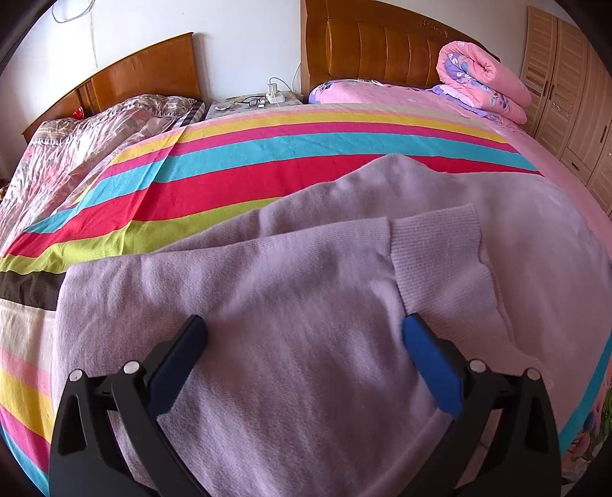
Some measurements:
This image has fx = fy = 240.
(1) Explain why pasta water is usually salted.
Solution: Salting the water seasons the pasta as it cooks.
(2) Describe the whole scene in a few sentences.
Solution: A mauve garment with a ribbed cuff lies folded on a bed covered with a brightly striped sheet, with the gripper's two dark fingers in the foreground. Behind it are two wooden headboards, one with a padded brown panel, and a rolled pink bundle rests on the bed at the right. Louvered wooden cabinet doors stand in the right corner against a pale wall.
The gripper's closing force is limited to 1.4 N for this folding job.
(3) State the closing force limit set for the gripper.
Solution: The closing force limit is 1.4 N.
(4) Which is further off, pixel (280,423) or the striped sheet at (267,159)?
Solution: The striped sheet at (267,159) sits farther back.
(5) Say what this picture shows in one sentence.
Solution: A gripper is positioned over a mauve piece of clothing on a bed with a multicolored striped sheet in a bedroom.
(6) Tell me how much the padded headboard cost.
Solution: Can't tell from the photo.
